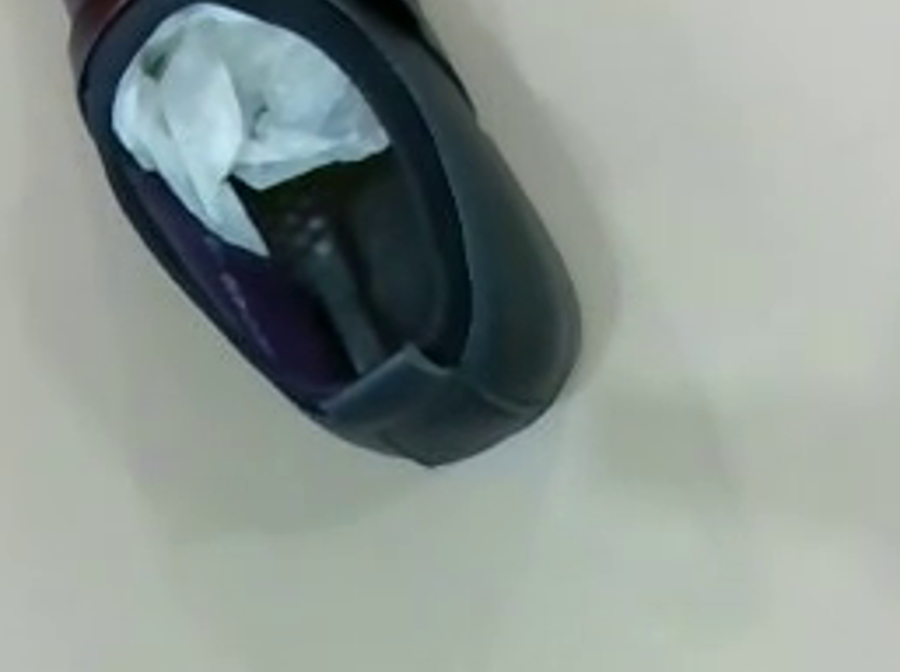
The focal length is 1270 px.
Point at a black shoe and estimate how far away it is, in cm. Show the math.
Location: (369, 250)
Opposite edges: (102, 157), (416, 1)
Size in the image = sqrt((416 - 102)^2 + (157 - 1)^2) = 351 px
Physical size: about 8.6 cm
Distance = focal length * physical size / size in the image = 1270 * 8.6 / 351 = 31.1 cm
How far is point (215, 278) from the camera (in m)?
0.31
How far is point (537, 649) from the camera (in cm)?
36.7
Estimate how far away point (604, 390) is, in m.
0.35
